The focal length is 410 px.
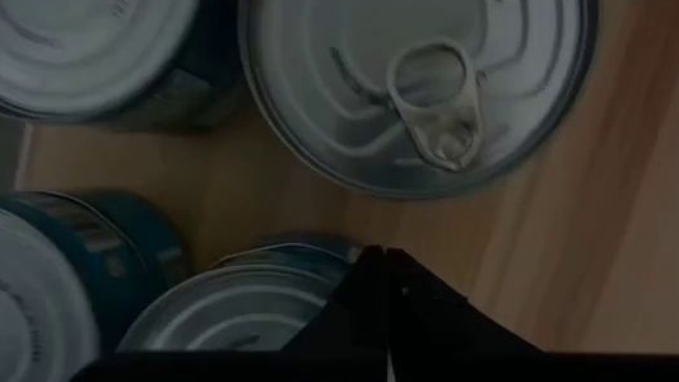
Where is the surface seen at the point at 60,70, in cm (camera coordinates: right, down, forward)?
(-7.4, -3.2, 11.1)

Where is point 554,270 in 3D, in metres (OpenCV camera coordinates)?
(0.108, 0.040, 0.201)

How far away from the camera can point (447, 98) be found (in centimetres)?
10.3

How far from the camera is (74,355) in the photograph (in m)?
0.12

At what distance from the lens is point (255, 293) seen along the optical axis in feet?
0.37

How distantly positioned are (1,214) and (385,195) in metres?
0.11

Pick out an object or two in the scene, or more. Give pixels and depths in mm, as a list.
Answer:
- teal tin (231, 312): 114 mm

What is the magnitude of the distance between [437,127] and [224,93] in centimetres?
7.9

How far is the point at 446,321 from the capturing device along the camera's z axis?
6.6 centimetres

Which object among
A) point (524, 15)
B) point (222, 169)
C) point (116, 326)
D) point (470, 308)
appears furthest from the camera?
point (222, 169)

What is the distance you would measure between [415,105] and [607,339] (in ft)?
0.58

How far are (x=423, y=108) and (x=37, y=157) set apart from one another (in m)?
0.18

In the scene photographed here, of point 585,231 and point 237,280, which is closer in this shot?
point 237,280

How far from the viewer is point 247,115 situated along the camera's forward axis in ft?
0.58

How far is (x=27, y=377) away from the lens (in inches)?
4.67

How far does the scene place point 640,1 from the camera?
190 millimetres

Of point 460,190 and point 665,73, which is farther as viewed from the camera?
point 665,73

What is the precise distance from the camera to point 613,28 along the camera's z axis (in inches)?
7.56
